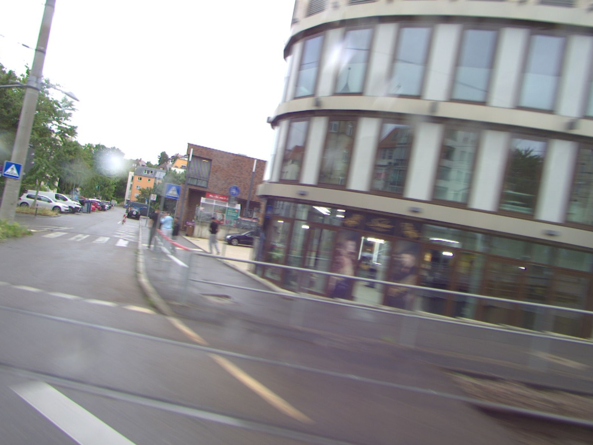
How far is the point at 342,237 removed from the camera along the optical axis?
454 inches

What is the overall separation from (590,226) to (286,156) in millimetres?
9251

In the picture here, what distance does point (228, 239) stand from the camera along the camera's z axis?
29.1 m

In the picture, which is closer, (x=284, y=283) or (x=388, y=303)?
(x=388, y=303)

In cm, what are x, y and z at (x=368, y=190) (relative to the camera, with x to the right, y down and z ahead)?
(222, -93, 1127)

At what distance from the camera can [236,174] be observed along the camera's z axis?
40.6m

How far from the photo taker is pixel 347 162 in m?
12.5

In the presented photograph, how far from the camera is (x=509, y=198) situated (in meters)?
11.0

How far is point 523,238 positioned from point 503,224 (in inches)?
28.8

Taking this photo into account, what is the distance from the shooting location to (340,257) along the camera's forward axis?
37.7ft

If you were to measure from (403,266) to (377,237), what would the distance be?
1.10 m

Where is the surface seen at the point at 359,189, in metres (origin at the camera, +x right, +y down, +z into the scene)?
(1.96, -0.97, 11.42)

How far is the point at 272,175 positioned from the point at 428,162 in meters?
5.52

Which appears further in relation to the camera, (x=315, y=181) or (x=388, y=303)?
(x=315, y=181)

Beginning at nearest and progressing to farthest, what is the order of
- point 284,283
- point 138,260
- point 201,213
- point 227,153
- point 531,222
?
point 531,222 → point 138,260 → point 284,283 → point 201,213 → point 227,153

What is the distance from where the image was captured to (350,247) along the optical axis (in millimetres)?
11401

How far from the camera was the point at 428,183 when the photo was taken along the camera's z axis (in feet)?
35.7

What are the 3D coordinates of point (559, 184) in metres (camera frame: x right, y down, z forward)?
(7.32, -1.00, 10.33)

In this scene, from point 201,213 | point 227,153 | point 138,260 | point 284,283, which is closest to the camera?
point 138,260

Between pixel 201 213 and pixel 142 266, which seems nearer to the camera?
pixel 142 266

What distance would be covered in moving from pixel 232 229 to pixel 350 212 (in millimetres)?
23097

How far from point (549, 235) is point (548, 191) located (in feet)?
3.99

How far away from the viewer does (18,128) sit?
3341cm
